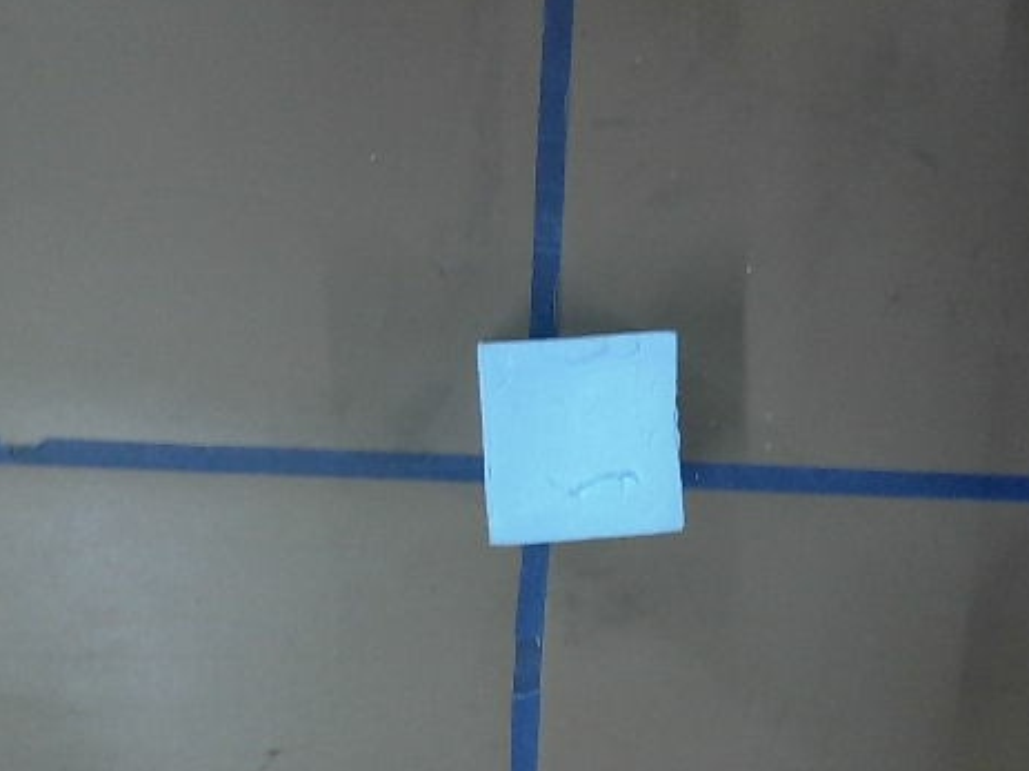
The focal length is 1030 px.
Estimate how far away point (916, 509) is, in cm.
38.1
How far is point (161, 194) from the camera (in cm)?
35.2
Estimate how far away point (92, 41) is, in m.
0.34
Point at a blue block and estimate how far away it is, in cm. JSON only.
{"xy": [576, 409], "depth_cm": 31.0}
